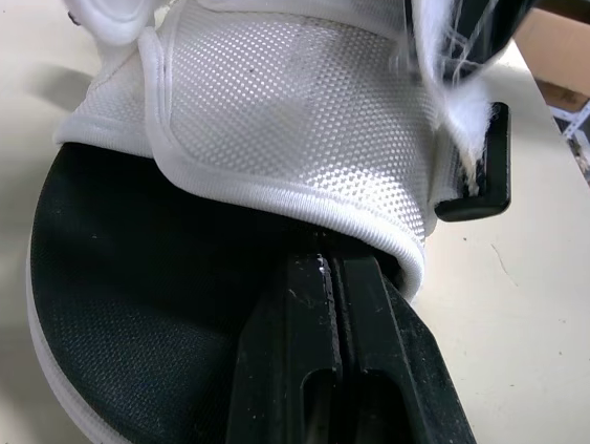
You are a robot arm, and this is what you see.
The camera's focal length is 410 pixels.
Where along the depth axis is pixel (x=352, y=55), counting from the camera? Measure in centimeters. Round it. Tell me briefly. Roughly 9 cm from the viewpoint.
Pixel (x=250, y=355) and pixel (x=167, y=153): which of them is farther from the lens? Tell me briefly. That's pixel (x=167, y=153).
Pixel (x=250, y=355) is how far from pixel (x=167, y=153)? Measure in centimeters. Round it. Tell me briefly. Around 5 cm, point to point.
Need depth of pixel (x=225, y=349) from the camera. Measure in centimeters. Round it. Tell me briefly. Somewhere near 8 cm.
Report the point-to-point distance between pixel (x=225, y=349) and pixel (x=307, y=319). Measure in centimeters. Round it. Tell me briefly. They're about 3 cm apart.
